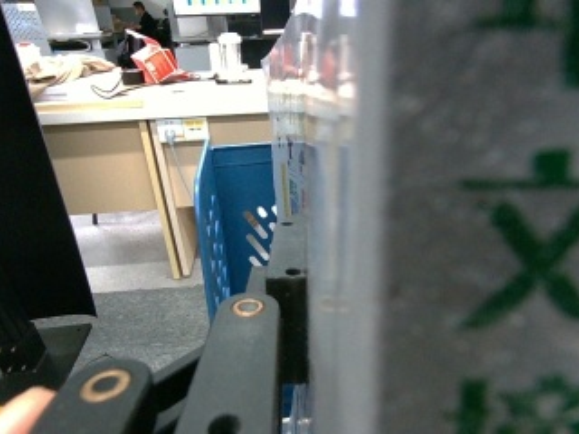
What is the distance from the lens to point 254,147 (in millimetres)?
258

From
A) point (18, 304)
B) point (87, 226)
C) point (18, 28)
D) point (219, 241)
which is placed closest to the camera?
point (219, 241)

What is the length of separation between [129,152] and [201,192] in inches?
52.74

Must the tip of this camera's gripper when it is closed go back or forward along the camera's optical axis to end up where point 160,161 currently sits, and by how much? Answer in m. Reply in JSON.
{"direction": "forward", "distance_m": 1.317}

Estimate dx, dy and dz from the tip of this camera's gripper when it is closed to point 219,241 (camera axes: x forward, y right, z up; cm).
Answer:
(14.7, -6.1, -0.8)

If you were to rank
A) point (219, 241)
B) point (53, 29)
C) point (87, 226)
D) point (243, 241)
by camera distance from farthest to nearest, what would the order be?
point (53, 29), point (87, 226), point (243, 241), point (219, 241)

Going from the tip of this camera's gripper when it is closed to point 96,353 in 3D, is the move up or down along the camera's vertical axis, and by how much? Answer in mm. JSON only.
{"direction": "down", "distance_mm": 446}

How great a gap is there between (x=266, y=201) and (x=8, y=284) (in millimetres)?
1228

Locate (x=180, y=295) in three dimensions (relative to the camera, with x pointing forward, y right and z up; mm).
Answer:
(1577, -430, -312)

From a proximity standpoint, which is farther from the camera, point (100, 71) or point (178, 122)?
point (100, 71)

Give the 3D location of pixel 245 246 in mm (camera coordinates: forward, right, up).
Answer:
(294, -32, -22)

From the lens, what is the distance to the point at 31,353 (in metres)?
1.266

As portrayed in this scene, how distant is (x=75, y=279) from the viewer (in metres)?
1.241

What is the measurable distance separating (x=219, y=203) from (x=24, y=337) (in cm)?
128.4

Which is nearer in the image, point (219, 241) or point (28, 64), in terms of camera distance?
point (219, 241)

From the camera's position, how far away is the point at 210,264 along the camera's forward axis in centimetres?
20.6

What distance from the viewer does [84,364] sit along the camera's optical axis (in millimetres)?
1293

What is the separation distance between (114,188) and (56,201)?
37.0 centimetres

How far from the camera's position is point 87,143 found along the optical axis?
1.383 metres

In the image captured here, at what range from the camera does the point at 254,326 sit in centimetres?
7.9

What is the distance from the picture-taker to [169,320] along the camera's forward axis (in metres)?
1.448

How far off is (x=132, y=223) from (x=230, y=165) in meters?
2.022

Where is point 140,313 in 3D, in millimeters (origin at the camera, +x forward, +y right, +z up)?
(1490, -554, -361)

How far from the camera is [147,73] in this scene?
5.153ft

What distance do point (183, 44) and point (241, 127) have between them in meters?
2.949

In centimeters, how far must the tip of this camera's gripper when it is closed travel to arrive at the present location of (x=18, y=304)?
141.2

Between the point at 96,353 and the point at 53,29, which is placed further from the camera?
the point at 53,29
